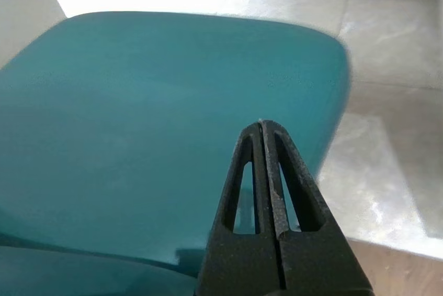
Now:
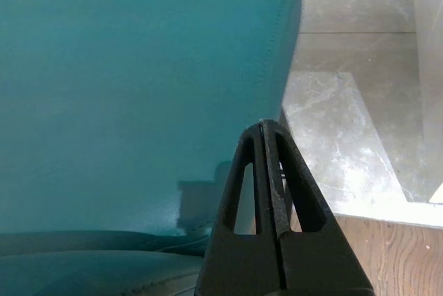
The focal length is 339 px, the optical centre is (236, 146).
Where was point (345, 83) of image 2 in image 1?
[375, 125]
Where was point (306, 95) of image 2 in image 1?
[338, 132]
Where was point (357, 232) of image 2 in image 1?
[378, 258]
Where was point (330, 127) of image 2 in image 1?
[358, 162]
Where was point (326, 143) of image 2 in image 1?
[353, 176]
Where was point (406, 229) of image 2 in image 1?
[425, 261]
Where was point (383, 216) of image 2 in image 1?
[404, 247]
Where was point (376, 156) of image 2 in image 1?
[399, 193]
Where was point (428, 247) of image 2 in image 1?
out of view
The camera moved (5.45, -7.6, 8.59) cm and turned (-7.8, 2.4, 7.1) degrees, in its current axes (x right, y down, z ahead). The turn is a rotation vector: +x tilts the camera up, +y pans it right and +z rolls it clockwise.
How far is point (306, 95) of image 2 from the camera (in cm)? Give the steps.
Match in image 1: (338, 132)
Lens distortion: small
Without the rotation = (338, 132) rotated by (7.8, -2.4, -7.1) degrees = (319, 74)
Parallax in y = 74 - 95 = -21 px
Pixels from centre = 74 - 146 = -72 px
Depth = (focal length * move down - pixels from centre * move ahead) / parallax = (339 * (-7.6) - (-72) * 8.59) / (-21) = (-2576.4 - (-618.48)) / (-21) = -1957.92 / (-21) = 93.2 cm
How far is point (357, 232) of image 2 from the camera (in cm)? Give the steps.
Match in image 1: (378, 258)
Lens distortion: small
Without the rotation = (378, 258) rotated by (7.8, -2.4, -7.1) degrees = (367, 191)
Parallax in y = 191 - 232 = -41 px
Pixels from centre = 191 - 146 = 45 px
Depth = (focal length * move down - pixels from centre * move ahead) / parallax = (339 * (-7.6) - 45 * 8.59) / (-41) = (-2576.4 - 386.55) / (-41) = -2962.95 / (-41) = 72.3 cm
